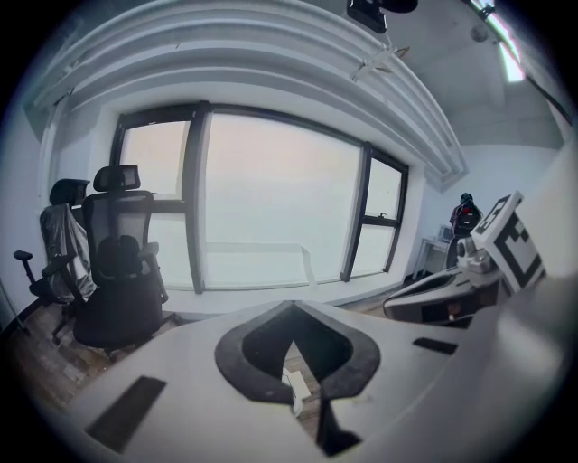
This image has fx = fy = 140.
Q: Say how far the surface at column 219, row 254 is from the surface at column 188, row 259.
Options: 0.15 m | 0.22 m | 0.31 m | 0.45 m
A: 0.31 m
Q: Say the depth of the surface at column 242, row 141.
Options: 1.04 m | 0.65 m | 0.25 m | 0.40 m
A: 1.04 m
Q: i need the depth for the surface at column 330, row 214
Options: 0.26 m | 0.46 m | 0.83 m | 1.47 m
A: 1.47 m
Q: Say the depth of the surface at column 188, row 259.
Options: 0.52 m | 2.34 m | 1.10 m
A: 1.10 m
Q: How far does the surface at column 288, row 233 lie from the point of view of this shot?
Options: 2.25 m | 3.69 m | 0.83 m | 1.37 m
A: 1.37 m
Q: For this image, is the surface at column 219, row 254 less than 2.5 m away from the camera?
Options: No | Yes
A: Yes
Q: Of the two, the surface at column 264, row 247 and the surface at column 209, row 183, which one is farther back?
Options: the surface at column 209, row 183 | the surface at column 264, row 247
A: the surface at column 264, row 247
